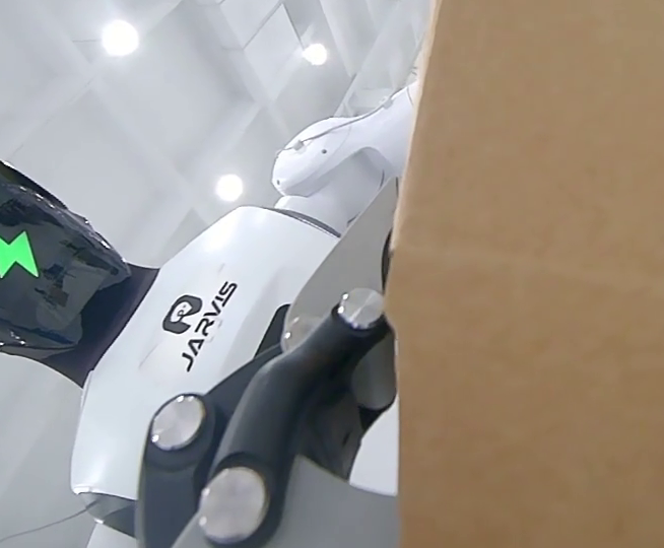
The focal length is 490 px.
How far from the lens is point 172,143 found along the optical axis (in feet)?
14.34

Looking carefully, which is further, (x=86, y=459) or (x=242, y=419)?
(x=86, y=459)

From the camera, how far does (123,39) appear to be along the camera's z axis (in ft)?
12.52

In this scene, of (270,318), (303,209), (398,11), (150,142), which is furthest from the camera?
(398,11)

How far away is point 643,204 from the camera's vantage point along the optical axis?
56 millimetres

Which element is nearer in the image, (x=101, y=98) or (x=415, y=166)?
(x=415, y=166)

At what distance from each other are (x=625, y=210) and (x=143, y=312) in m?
0.45

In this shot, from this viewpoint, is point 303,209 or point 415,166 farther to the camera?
point 303,209

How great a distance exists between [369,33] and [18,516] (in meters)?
5.15

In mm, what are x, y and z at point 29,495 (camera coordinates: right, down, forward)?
(-2047, 1503, 4049)

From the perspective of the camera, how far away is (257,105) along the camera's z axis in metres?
4.64

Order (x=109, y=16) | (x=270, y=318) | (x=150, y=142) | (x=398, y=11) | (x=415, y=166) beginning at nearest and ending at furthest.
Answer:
(x=415, y=166), (x=270, y=318), (x=109, y=16), (x=150, y=142), (x=398, y=11)

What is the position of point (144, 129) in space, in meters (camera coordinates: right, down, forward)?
(-1.511, -1.173, 4.180)

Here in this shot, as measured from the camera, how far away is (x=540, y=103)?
0.07m

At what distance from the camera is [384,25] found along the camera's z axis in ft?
17.95

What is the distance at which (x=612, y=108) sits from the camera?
0.204 feet

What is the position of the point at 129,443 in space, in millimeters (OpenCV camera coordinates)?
(-144, 122, 419)

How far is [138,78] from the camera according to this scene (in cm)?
400.6

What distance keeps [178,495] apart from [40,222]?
1.809ft

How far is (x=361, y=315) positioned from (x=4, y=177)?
22.93 inches

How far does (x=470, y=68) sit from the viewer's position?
0.07 m

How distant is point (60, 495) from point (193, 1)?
3.88 metres
